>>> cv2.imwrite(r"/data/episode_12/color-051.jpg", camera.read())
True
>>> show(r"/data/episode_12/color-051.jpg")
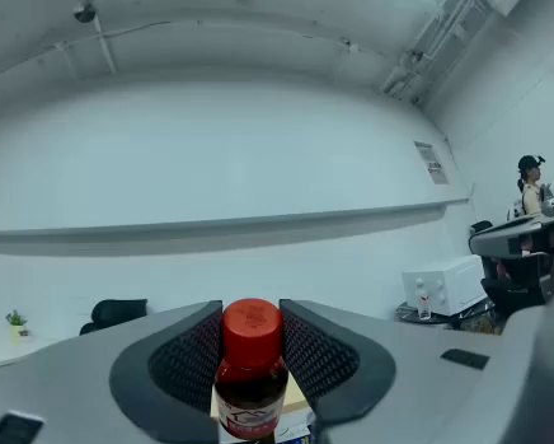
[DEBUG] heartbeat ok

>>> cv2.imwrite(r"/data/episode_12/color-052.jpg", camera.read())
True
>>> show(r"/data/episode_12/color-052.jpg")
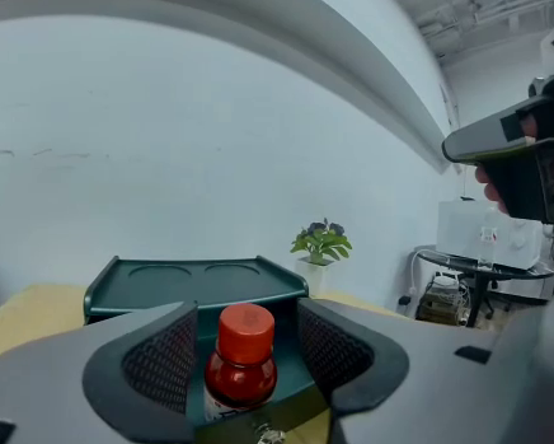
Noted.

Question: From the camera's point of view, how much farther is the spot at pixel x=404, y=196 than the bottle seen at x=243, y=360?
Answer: The depth gap between the bottle seen at x=243, y=360 and the farther spot at pixel x=404, y=196 is 0.88 meters.

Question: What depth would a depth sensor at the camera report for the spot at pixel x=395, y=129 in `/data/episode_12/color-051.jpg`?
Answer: The distance between the lens and the spot at pixel x=395, y=129 in `/data/episode_12/color-051.jpg` is 1.94 meters.

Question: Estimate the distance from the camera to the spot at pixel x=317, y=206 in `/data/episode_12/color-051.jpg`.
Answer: In camera coordinates, the spot at pixel x=317, y=206 in `/data/episode_12/color-051.jpg` has a depth of 1.26 meters.

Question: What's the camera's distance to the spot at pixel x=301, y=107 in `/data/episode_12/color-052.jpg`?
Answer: The range from the camera to the spot at pixel x=301, y=107 in `/data/episode_12/color-052.jpg` is 0.51 meters.

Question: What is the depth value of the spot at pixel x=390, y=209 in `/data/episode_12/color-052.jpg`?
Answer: Along the camera's viewing axis, the spot at pixel x=390, y=209 in `/data/episode_12/color-052.jpg` is 0.86 meters out.

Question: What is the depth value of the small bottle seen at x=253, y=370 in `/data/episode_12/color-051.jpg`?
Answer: The range from the camera to the small bottle seen at x=253, y=370 in `/data/episode_12/color-051.jpg` is 0.10 meters.

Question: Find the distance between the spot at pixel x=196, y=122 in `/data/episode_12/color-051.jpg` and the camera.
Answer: Measured from the camera, the spot at pixel x=196, y=122 in `/data/episode_12/color-051.jpg` is 1.24 meters away.

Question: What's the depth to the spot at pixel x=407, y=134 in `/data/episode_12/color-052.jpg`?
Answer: The spot at pixel x=407, y=134 in `/data/episode_12/color-052.jpg` appears at a camera distance of 1.01 meters.

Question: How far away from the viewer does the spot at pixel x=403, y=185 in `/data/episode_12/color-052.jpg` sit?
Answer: Measured from the camera, the spot at pixel x=403, y=185 in `/data/episode_12/color-052.jpg` is 0.96 meters away.

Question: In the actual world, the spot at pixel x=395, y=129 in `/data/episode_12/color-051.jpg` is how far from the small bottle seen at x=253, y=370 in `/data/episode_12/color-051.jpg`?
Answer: distance from the spot at pixel x=395, y=129 in `/data/episode_12/color-051.jpg` to the small bottle seen at x=253, y=370 in `/data/episode_12/color-051.jpg` is roughly 2.59 meters

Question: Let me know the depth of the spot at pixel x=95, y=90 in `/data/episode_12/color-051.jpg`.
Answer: Seen from the camera, the spot at pixel x=95, y=90 in `/data/episode_12/color-051.jpg` lies at a depth of 1.10 meters.

